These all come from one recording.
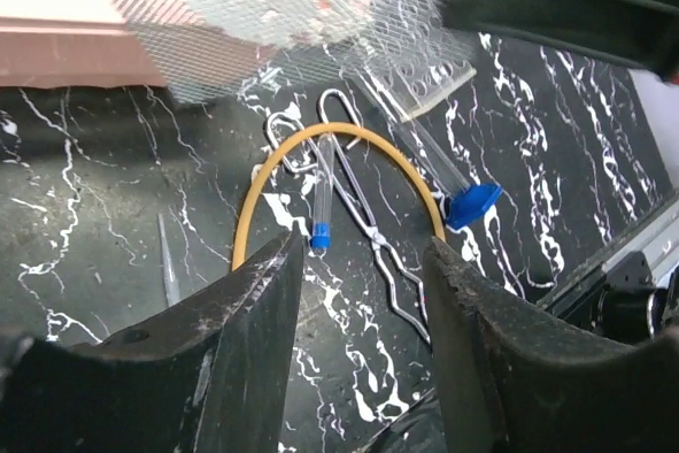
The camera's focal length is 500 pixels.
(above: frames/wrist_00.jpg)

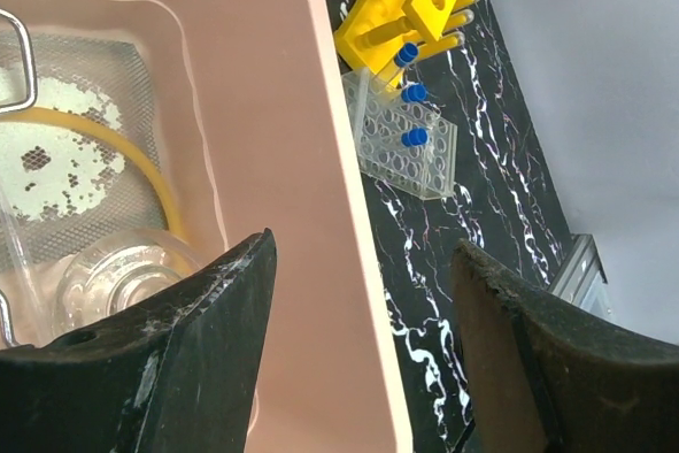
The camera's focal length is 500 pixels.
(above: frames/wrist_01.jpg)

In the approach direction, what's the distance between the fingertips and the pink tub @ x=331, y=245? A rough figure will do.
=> Approximately 0.05m.
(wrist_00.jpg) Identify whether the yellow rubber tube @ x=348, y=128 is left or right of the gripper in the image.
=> Left.
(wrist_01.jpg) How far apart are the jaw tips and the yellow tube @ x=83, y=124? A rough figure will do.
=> Approximately 0.19m.
